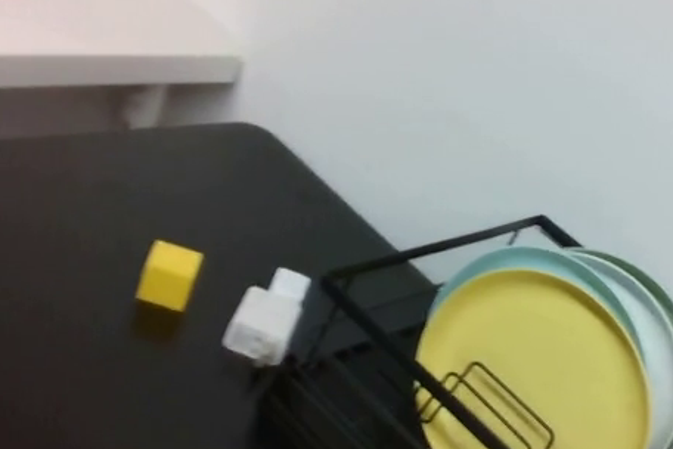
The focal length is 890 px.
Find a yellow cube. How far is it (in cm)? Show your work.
Position in the image: (168, 273)
Opposite edges: (159, 304), (178, 247)
Size in the image = sqrt((178 - 159)**2 + (304 - 247)**2) = 60 px
Physical size ~ 4.7 cm
Depth = focal length * physical size / size in the image = 890 * 4.7 / 60 = 69.7 cm
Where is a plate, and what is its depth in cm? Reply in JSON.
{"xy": [523, 344], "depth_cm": 67.6}
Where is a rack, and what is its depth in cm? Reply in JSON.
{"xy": [366, 414], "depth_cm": 69.0}
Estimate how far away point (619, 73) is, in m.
0.783
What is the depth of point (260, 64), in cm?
103.3
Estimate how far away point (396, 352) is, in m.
0.589
